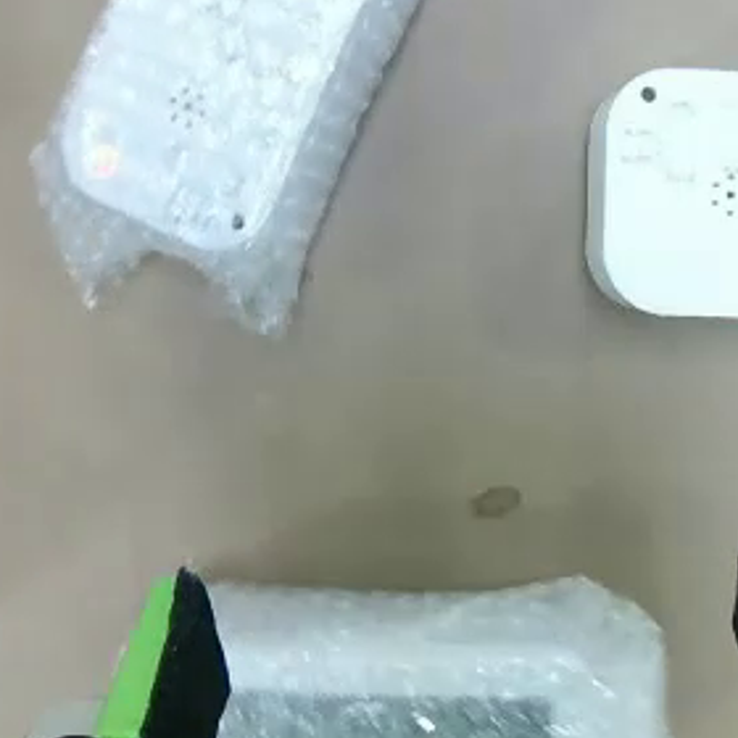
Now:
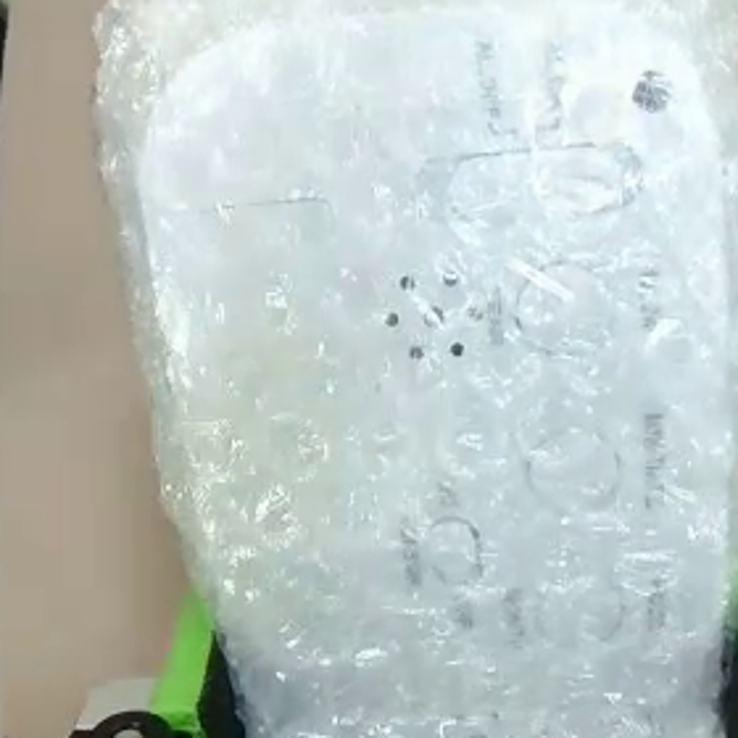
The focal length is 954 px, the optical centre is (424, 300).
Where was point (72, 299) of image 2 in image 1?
out of view
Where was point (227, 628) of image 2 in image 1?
moved
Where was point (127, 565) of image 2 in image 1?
out of view
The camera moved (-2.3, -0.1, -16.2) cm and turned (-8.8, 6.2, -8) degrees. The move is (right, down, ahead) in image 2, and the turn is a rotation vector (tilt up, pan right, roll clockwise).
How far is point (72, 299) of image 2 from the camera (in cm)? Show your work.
Same point in image 1: out of view, so can't triangulate
Estimated depth ≈ 47.9 cm
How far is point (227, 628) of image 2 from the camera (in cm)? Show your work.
Same point in image 1: it moved, so can't triangulate
Estimated depth ≈ 11.8 cm
